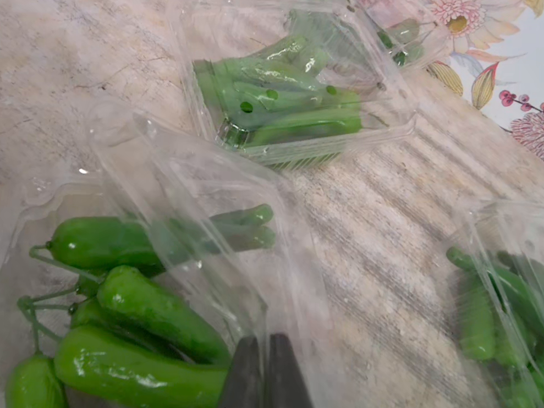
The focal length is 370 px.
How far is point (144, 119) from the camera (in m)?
0.273
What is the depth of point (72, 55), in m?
0.280
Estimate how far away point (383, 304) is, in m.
0.269
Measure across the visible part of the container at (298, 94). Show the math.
True size: about 17.3 cm
Edge pixels: (186, 95), (382, 52)
Size in the image = sqrt((382 - 186)^2 + (95 - 52)^2) = 201 px
